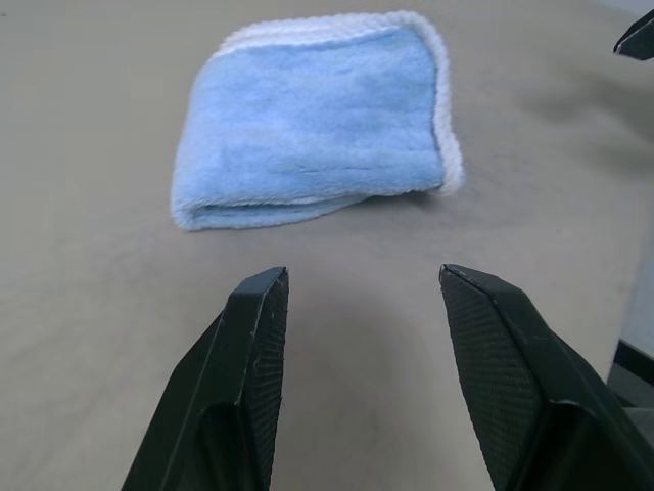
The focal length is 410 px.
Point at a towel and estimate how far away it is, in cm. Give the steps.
Location: (319, 115)
Edge pixels: (182, 135), (449, 99)
Apparent size = √((449 - 182)² + (135 - 99)²) = 269 px
True size ≈ 13.7 cm
Distance = focal length × true size / apparent size = 410 × 13.7 / 269 = 20.9 cm
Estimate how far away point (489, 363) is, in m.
0.073
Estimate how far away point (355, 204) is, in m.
0.217
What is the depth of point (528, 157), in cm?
25.9
